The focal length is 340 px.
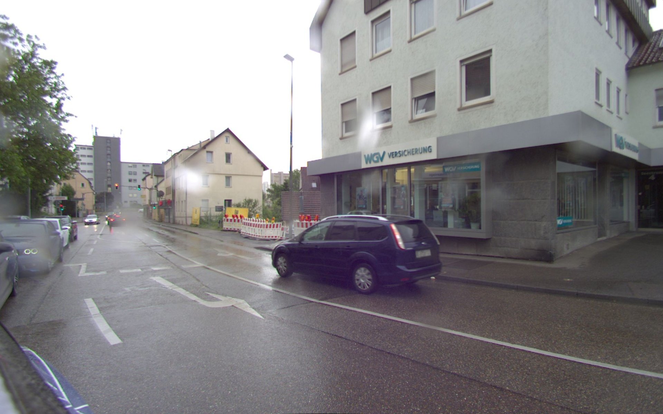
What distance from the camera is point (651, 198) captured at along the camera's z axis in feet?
54.8

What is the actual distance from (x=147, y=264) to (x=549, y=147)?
1192 centimetres

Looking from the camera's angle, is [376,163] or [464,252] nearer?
[464,252]

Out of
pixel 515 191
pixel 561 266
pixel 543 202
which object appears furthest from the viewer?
pixel 515 191

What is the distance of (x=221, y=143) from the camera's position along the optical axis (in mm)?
42824

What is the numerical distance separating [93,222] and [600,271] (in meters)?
63.8

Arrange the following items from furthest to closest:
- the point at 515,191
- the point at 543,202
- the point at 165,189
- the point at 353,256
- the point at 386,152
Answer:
the point at 165,189
the point at 386,152
the point at 515,191
the point at 543,202
the point at 353,256

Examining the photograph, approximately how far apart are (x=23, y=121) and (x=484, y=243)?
95.2 feet

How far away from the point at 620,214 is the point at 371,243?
1407 cm

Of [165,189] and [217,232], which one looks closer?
[217,232]

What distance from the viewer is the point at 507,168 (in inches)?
375

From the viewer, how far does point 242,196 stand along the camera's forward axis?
1738 inches

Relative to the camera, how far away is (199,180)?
4127cm

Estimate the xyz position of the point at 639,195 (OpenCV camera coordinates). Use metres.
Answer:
(13.02, -0.41, 14.33)

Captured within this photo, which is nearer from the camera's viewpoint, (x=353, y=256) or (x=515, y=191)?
(x=353, y=256)

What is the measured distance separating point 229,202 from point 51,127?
21.5m

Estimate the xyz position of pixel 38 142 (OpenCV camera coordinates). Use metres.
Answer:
(-19.58, -4.18, 23.42)

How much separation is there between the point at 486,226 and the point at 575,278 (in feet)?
9.00

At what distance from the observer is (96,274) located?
9.14 metres

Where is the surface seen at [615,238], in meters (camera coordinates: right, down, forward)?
(10.05, 1.11, 11.99)

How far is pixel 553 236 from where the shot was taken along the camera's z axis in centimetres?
871

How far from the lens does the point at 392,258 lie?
6115mm

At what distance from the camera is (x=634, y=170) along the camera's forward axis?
14.2m
